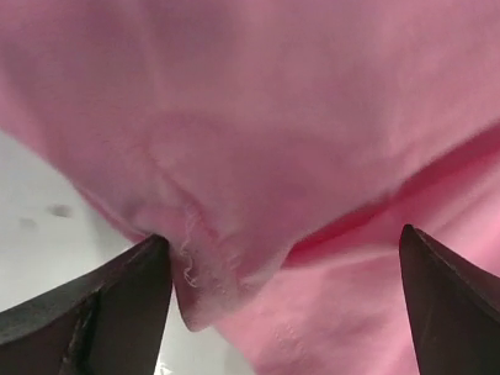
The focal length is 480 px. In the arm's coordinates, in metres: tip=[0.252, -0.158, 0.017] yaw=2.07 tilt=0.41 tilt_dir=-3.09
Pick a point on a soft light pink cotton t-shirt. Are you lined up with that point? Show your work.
Soft light pink cotton t-shirt: at (274, 75)
Spot straight below the gripper: (284, 242)
Gap right in the picture ≈ -0.001 m
Gap up in the picture ≈ 0.051 m
Picture right, in the arm's axes = (cos(yaw), sin(yaw)) = (cos(2.07), sin(2.07)) = (-0.479, 0.878)
Picture up, in the arm's axes = (-sin(yaw), cos(yaw)) = (-0.878, -0.479)
Move = gap right * picture right + gap up * picture up = -0.001 * (-0.479, 0.878) + 0.051 * (-0.878, -0.479) = (-0.044, -0.025) m
Goal = tip + move = (0.252, -0.158) + (-0.044, -0.025) = (0.208, -0.183) m
Length of the move = sqrt((-0.044)^2 + (-0.025)^2) = 0.051 m
Lined up (within 0.02 m)? 0.051 >= 0.02, so no
